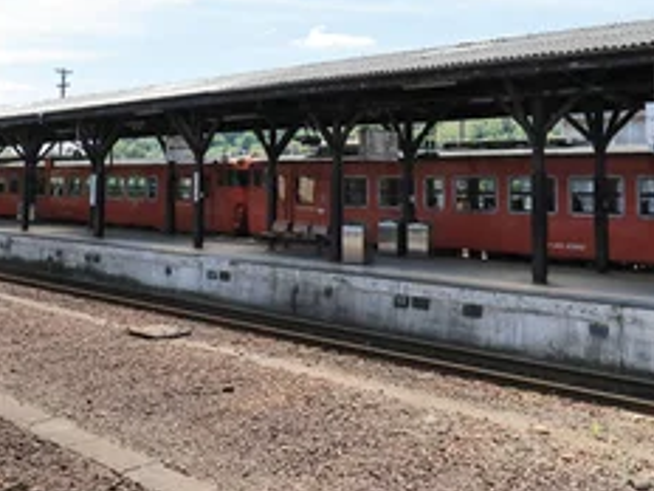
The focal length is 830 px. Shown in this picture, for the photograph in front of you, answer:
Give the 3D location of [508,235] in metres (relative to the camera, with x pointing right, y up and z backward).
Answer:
(3.81, 0.31, -19.01)

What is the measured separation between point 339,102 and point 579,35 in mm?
4587

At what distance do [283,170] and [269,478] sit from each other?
1651 cm

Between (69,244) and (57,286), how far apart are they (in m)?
3.92

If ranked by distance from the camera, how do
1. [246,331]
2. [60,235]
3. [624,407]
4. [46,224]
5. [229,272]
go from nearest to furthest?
[624,407]
[246,331]
[229,272]
[60,235]
[46,224]

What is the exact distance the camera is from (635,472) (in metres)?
8.09

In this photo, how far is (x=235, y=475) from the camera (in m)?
7.32

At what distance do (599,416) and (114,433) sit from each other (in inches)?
208

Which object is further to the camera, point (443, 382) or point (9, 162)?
point (9, 162)

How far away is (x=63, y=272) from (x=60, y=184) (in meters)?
10.1

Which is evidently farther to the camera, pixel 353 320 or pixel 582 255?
pixel 582 255

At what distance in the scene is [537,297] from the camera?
13.4 meters

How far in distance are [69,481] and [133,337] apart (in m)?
6.23

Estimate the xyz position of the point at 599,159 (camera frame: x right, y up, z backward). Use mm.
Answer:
(5173, 1767, -17128)

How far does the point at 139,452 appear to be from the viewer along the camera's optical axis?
7.69 meters

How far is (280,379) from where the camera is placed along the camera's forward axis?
10664mm

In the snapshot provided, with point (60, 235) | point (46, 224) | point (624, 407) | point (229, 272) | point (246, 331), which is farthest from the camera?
point (46, 224)

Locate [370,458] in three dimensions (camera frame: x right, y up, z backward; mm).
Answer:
(328, -1858, -7937)

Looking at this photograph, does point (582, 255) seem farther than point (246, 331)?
Yes

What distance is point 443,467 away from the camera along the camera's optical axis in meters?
7.84

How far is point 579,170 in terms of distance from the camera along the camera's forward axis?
18.5 meters

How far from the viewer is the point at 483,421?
9368 mm

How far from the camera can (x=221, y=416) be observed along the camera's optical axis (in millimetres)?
9018
